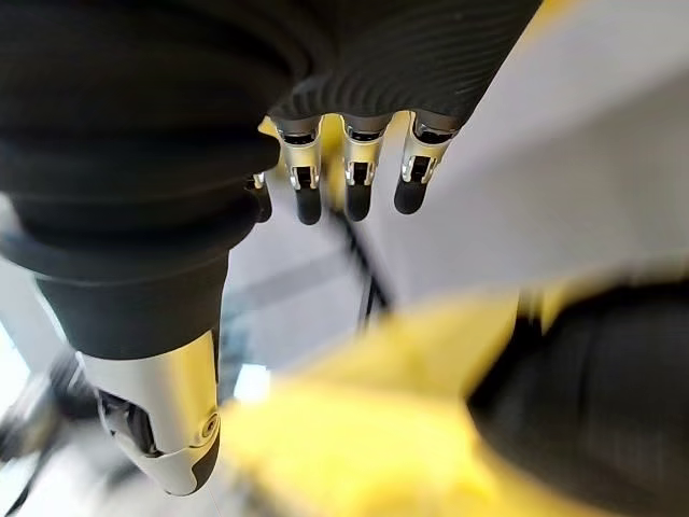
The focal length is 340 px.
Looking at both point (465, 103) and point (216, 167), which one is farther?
point (465, 103)

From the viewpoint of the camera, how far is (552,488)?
0.150m

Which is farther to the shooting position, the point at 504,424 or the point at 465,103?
the point at 504,424

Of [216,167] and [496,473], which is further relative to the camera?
[496,473]

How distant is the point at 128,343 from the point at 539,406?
0.657ft

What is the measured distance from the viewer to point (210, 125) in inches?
1.94

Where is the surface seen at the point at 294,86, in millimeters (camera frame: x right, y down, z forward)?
(-6, -34, 62)

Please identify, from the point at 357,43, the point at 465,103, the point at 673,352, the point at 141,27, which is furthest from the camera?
the point at 673,352

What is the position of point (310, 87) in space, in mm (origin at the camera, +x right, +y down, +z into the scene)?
(-4, -39, 71)

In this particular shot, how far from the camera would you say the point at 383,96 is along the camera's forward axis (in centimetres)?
7.7

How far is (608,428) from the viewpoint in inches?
6.17

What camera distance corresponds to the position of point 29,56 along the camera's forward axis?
0.037 meters

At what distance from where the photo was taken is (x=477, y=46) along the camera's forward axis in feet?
0.213

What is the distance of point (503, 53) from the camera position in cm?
6.9

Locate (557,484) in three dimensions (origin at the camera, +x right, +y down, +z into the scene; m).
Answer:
(0.102, 0.093, 0.151)

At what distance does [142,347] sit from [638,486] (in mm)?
190

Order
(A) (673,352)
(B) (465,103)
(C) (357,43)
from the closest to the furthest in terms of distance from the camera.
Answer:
(C) (357,43) → (B) (465,103) → (A) (673,352)

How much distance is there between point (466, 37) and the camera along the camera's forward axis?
6.2 centimetres

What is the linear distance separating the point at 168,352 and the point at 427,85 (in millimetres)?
79

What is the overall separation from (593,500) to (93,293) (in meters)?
0.192

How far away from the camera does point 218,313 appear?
75 millimetres

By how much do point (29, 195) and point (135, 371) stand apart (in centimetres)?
3.9

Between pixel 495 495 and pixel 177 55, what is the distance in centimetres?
20.0
